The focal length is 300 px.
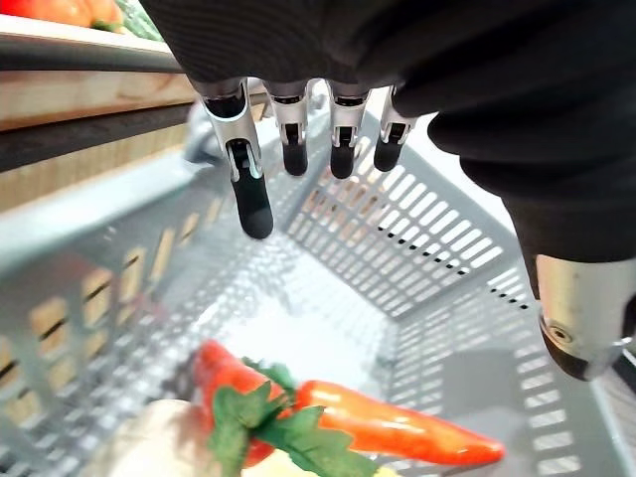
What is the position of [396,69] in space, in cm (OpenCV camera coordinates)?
(1.7, -4.4, 7.4)

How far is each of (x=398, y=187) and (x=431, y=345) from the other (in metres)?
0.188

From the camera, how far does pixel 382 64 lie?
75 mm

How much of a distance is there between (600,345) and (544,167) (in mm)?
101

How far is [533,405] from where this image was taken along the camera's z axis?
22.1cm

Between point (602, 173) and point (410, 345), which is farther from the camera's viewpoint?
point (410, 345)

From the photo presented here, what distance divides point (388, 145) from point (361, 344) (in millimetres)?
262

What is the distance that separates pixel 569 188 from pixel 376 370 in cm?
33.2

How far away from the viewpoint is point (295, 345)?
330mm

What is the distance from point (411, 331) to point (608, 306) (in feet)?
0.987

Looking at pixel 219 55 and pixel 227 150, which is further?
pixel 227 150

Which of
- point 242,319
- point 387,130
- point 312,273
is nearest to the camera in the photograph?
point 387,130

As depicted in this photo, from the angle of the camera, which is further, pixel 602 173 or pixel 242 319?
pixel 242 319

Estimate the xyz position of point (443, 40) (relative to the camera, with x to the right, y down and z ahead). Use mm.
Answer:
(24, -43, 62)

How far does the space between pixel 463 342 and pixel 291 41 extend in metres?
0.323

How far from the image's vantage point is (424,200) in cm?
34.3

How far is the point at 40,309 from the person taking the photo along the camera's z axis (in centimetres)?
12.6

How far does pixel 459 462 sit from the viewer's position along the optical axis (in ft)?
0.693

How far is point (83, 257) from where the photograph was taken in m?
0.128

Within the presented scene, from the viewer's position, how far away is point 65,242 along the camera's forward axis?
0.116 m

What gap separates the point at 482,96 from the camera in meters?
0.070

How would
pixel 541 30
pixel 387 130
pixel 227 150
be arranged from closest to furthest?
pixel 541 30
pixel 227 150
pixel 387 130

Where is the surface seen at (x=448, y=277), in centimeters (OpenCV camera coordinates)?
(15.4, 3.8, 37.7)
